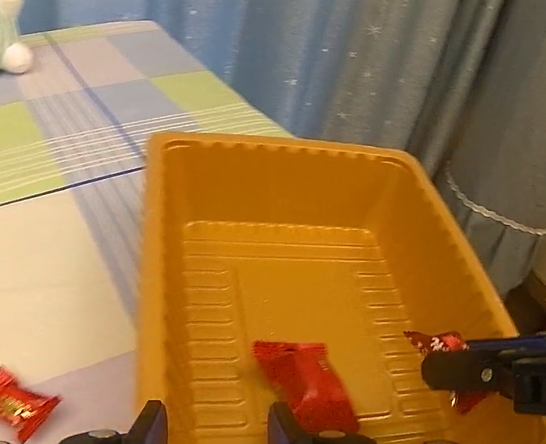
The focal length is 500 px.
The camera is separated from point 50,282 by 0.312 meters.
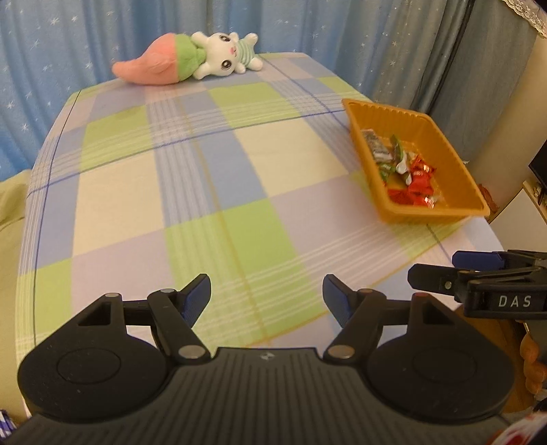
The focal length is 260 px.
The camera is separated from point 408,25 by 0.849 meters.
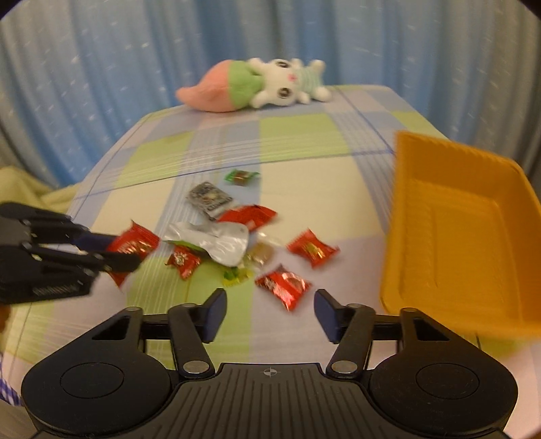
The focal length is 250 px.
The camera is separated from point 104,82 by 0.653 meters.
